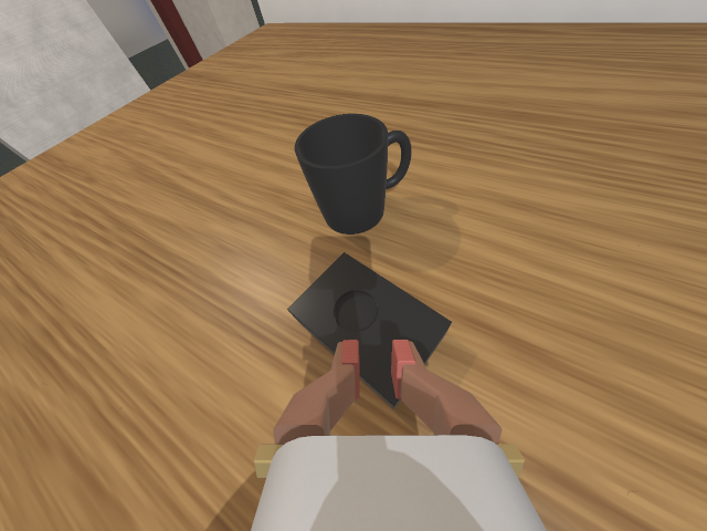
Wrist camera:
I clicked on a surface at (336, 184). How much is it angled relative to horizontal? around 87 deg
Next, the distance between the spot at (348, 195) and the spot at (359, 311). around 9.6 cm
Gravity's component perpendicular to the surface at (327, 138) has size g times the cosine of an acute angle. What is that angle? around 87 deg
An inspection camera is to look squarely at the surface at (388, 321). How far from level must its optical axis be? around 90 deg
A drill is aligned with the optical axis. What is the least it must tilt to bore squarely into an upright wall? around 56 deg
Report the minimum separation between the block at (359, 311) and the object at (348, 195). around 3.9 cm
